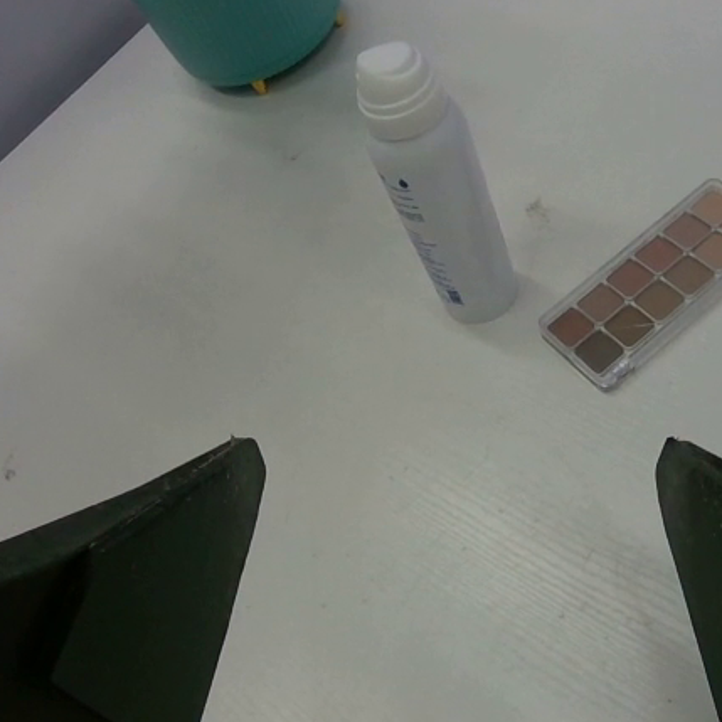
Query: If the image is given a quarter turn counterclockwise, would the white cap located at (403, 98) end up below or above the palette?
Result: below
Query: Pushing the palette from its left side in the image, would it travel toward the middle or the edge of the photo?
Result: the edge
